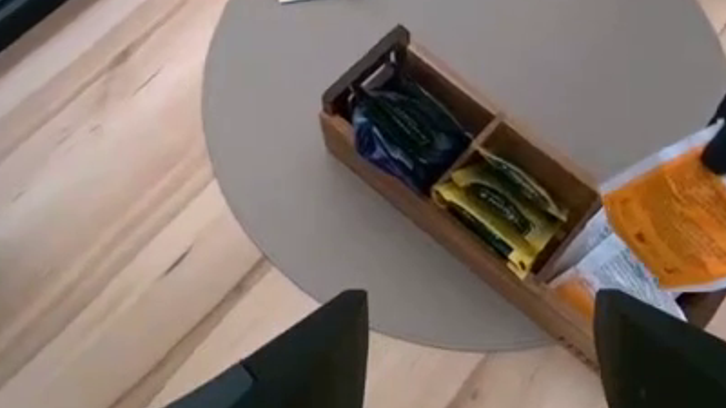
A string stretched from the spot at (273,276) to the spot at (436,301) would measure 102 millimetres.
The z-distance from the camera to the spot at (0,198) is 398 millimetres.
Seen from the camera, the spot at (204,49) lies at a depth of 432 millimetres.
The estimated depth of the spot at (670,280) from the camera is 239 millimetres.
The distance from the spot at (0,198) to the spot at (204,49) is 161 millimetres.
